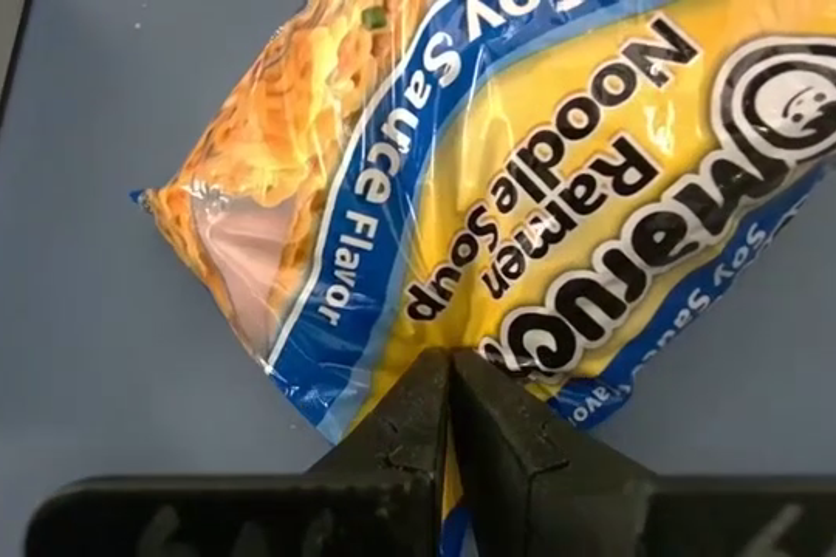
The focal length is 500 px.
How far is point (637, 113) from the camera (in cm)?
8.2
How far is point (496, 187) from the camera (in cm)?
9.0
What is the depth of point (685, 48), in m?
0.080
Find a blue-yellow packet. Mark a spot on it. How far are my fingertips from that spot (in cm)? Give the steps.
Where the fingertips would meet: pixel (450, 371), depth ≈ 11.0 cm
Blue-yellow packet: pixel (497, 177), depth ≈ 9.0 cm
Forward = object depth - fingertip depth = 9.0 - 11.0 = -2.0 cm
Right of the fingertips ≈ 0.7 cm
Down from the fingertips ≈ -3.8 cm
Total distance = √(forward² + right² + down²) = √((-2.0)² + 0.7² + (-3.8)²) = 4.4 cm
